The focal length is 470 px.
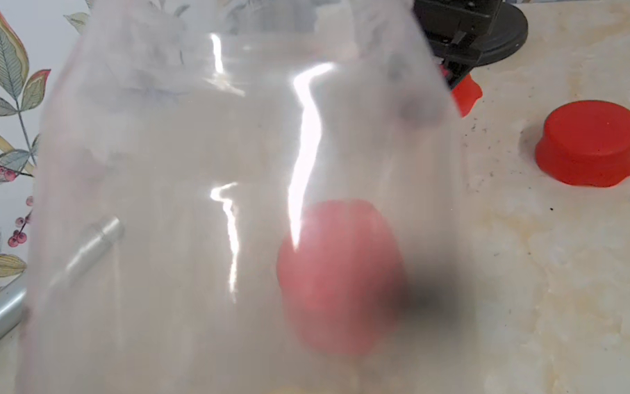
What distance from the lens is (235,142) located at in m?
0.09

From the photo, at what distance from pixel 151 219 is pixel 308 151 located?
2.9 cm

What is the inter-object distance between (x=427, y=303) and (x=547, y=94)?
0.48 metres

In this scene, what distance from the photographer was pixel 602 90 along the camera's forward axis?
0.47 meters

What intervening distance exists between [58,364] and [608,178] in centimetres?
42.7

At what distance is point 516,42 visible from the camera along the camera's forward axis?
0.54m

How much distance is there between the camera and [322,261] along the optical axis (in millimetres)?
64

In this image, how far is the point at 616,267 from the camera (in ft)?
1.16

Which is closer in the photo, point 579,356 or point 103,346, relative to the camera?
point 103,346

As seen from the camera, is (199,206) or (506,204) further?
(506,204)

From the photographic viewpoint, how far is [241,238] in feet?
0.23

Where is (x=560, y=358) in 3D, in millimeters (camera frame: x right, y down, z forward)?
(151, 94, 322)

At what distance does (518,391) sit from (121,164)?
11.89 inches

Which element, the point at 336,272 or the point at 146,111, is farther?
the point at 146,111

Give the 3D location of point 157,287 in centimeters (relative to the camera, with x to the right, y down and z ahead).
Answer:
(-2.3, 1.2, 6.6)

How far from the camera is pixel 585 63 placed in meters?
0.50

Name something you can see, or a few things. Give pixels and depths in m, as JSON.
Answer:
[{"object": "tilted open jar", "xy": [244, 137], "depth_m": 0.088}]

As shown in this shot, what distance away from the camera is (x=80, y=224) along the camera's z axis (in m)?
0.08
